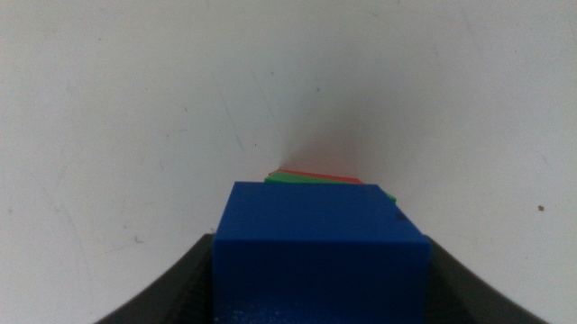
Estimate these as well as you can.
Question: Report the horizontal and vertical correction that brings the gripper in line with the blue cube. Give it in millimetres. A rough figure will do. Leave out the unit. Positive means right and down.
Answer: (+3, -10)

